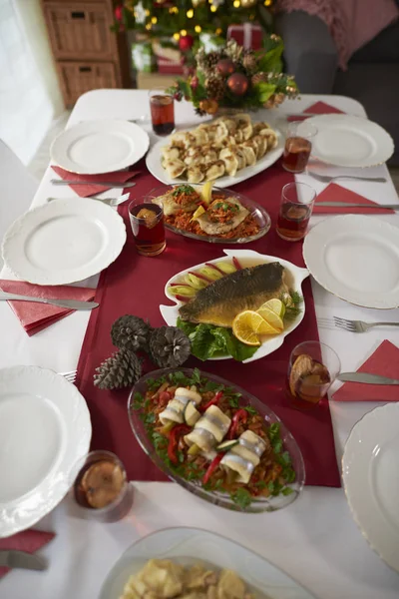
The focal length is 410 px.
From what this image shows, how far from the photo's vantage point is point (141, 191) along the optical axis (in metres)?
1.45

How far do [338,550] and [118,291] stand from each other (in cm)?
79

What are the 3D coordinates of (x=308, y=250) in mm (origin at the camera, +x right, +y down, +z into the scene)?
(317, -143, 1195)

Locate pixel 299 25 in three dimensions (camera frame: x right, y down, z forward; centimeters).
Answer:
(66, -180, 271)

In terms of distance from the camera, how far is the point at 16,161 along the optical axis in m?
1.66

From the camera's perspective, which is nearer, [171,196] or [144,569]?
[144,569]

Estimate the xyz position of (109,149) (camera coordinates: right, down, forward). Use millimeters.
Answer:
(-347, -578, 1584)

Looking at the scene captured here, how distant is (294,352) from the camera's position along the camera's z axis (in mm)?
923

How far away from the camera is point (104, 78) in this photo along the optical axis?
3334mm

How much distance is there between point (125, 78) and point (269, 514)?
3661 millimetres

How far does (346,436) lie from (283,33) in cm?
284

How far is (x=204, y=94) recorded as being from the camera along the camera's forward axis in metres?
1.66

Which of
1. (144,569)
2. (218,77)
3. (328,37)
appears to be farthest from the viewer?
(328,37)

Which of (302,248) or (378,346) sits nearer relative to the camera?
(378,346)

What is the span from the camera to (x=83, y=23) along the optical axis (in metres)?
3.04

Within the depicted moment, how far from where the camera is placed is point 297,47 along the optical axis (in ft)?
8.50

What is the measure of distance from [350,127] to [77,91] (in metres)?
2.61

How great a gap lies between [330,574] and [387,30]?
346cm

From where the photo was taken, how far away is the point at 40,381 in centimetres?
91

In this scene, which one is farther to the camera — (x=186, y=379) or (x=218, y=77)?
(x=218, y=77)

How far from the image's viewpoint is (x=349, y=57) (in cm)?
288

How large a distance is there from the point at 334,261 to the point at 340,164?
20.5 inches

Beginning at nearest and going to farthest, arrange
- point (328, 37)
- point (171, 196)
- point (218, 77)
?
point (171, 196)
point (218, 77)
point (328, 37)
